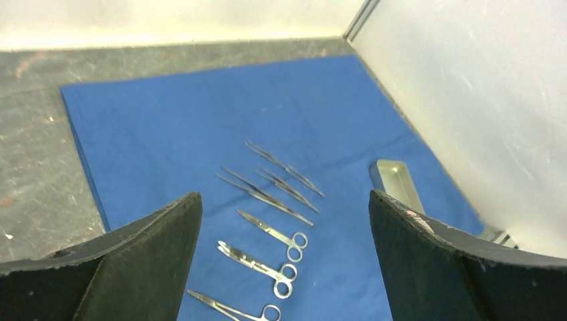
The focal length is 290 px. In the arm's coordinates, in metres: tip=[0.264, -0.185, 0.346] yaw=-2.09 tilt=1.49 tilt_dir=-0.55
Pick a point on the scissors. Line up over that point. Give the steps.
Scissors: at (219, 307)
Where the gripper would land: (202, 298)
Error right in the picture ~ 0.025 m
Error up in the picture ~ -0.011 m
Picture right, in the arm's axes = (cos(yaw), sin(yaw)) = (cos(-2.09), sin(-2.09)) = (-0.496, -0.868)
Picture up, in the arm's axes = (-sin(yaw), cos(yaw)) = (0.868, -0.496)
Move = error right * picture right + error up * picture up = 0.025 * (-0.496, -0.868) + (-0.011) * (0.868, -0.496) = (-0.022, -0.016) m
New position = tip + move = (0.264, -0.185) + (-0.022, -0.016) = (0.242, -0.201) m
Length of the move = sqrt((-0.022)**2 + (-0.016)**2) = 0.027 m
Lined up before moving (within 0.02 m)? 0.027 >= 0.02, so no
